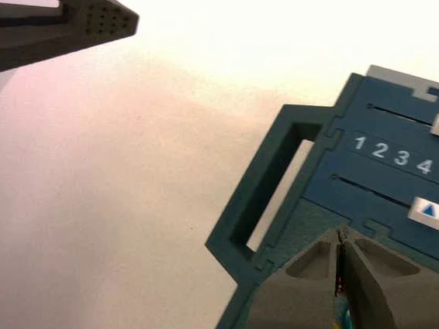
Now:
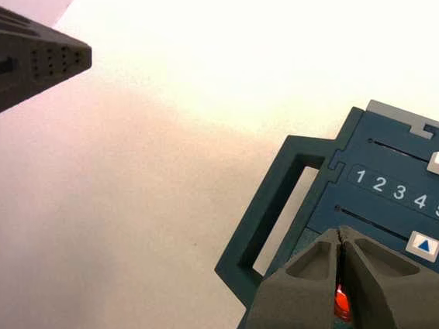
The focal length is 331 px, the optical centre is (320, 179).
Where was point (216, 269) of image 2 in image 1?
[207, 245]
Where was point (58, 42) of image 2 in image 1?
moved
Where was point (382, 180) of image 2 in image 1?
[383, 146]
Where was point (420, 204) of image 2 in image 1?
[425, 170]
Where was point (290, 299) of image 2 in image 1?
on the gripper
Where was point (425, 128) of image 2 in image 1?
[429, 91]
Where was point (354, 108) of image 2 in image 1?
[352, 74]
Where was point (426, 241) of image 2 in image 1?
[431, 206]
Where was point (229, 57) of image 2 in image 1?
[229, 40]
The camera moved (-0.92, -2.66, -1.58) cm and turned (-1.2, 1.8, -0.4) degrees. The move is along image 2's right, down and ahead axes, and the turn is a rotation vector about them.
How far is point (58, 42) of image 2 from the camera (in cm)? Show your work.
Match in image 1: it moved, so can't triangulate
Depth: about 14.8 cm
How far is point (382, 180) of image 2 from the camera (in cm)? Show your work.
Match in image 1: (383, 146)
Lens distortion: small
Corrected for the turn = (383, 146) rotated by (1.2, -1.8, 0.4) degrees = (373, 140)
Disparity in y = 140 - 180 = -40 px
Pixels from centre = 140 - 179 = -39 px
Depth = (focal length * move down - pixels from centre * move ahead) / disparity = (331 * (-2.66) - (-39) * (-1.58)) / (-40) = (-880.46 - 61.62) / (-40) = -942.08 / (-40) = 23.6 cm
